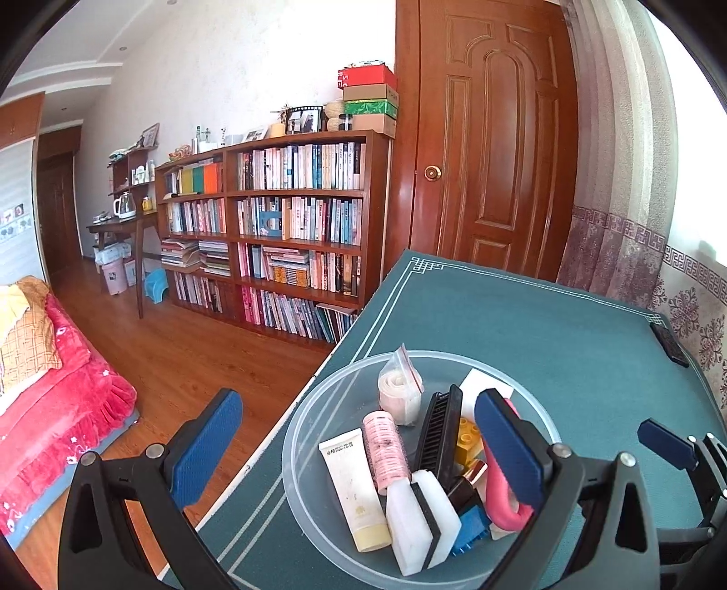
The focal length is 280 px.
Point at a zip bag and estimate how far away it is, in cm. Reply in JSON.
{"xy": [400, 390], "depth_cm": 21.7}
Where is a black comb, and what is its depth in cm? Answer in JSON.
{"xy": [441, 431], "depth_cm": 18.7}
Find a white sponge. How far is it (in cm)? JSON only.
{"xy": [423, 522], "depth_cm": 10.7}
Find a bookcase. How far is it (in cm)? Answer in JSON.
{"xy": [282, 218], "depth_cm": 128.4}
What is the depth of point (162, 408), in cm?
100.0
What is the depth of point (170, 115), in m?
1.40
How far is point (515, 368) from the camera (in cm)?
30.2
